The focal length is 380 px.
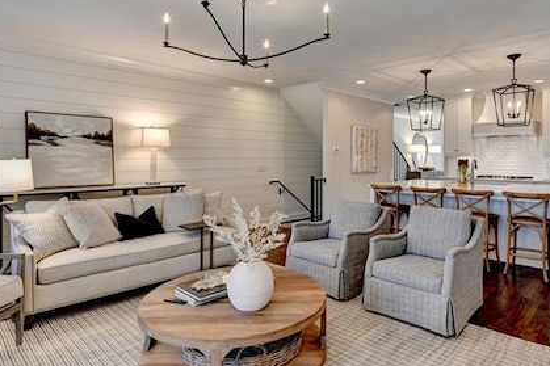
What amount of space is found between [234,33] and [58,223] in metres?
2.43

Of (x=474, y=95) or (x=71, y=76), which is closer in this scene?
(x=71, y=76)

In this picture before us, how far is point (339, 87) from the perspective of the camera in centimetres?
642

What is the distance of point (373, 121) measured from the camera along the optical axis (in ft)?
23.9

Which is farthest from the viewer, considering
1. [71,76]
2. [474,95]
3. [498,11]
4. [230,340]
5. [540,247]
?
[474,95]

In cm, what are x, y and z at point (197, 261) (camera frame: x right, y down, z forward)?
(-78, 82, 417)

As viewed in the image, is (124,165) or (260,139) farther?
(260,139)

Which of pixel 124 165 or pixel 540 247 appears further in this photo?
pixel 124 165

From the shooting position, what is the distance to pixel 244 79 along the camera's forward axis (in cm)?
624

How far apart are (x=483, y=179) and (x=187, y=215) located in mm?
5138

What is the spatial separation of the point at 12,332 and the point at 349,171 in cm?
513

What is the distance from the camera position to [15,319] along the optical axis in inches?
118

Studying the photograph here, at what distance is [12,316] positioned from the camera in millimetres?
3083

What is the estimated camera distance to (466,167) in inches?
199

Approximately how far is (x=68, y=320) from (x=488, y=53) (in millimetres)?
5073

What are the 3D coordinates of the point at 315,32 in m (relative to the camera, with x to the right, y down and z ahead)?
(0.43, -1.56, 3.84)

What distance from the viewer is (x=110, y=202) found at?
433 centimetres

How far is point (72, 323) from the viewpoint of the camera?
3343mm

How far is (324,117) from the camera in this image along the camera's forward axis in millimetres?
6369

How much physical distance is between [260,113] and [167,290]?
4677 millimetres

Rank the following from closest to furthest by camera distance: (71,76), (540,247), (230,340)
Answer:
(230,340), (540,247), (71,76)

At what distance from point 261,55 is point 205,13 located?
56.1 inches

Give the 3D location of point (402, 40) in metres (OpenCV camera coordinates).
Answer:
(1.39, -1.56, 3.92)
